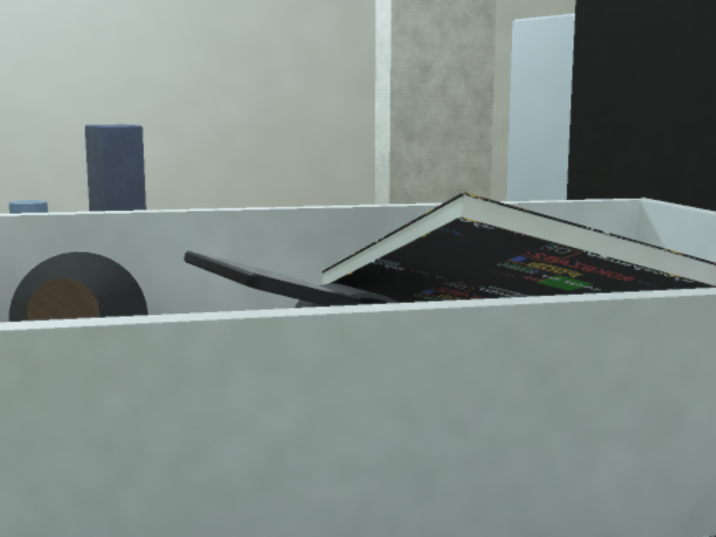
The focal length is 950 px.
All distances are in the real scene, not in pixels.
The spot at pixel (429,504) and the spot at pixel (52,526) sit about 160 millimetres from each other.
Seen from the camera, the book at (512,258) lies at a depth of 552 millimetres.
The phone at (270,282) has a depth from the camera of 517 millimetres.
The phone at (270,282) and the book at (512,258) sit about 143 millimetres from each other.
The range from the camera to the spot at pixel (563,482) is 432 millimetres.
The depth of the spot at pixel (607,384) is 428 millimetres.
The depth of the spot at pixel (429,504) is 418 millimetres.
